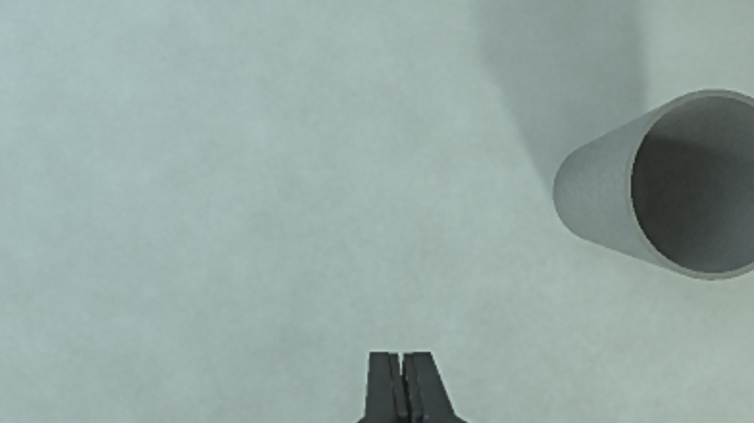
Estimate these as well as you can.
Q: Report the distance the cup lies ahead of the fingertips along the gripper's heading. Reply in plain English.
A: Approximately 7.9 in.
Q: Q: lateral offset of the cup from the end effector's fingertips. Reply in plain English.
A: I'd say 6.4 in to the right.
